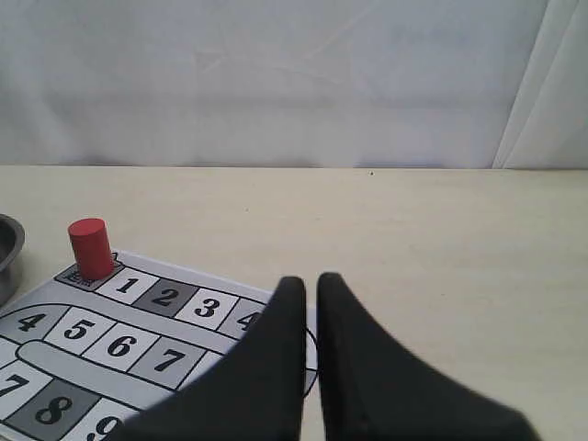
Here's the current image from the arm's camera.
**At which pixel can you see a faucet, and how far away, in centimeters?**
I'd need a view that shows the faucet, and this one doesn't.

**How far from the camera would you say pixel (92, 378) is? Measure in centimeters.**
about 35.7 cm

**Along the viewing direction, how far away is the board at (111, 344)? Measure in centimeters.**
about 38.7 cm

